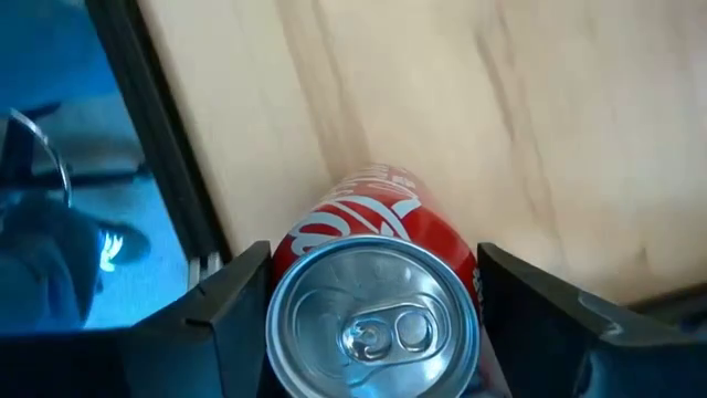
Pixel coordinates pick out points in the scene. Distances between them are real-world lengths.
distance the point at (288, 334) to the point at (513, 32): 20 cm.
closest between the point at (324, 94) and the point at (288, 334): The point at (288, 334).
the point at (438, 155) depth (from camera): 21 cm.
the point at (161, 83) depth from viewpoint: 21 cm.
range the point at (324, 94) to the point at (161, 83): 9 cm.
